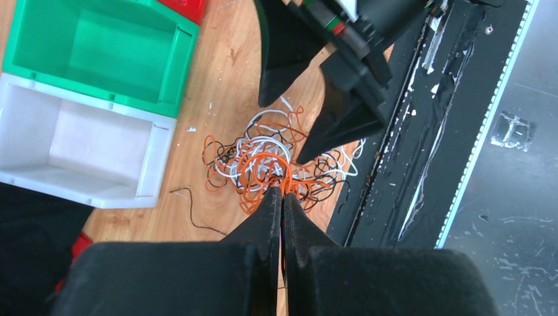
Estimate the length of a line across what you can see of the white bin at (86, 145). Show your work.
True span ~ 11.8 cm
Edges: (63, 197), (89, 97)
Span in pixels = sqrt((89 - 63)**2 + (197 - 97)**2) = 103 px
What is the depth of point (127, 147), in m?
0.394
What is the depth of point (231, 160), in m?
0.398
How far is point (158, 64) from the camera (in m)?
0.387
